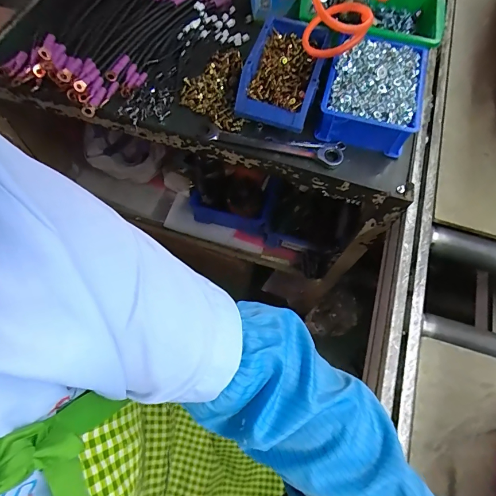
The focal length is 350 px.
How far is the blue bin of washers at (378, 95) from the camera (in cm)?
58.4
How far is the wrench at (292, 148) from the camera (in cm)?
55.8
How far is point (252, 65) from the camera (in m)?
0.539
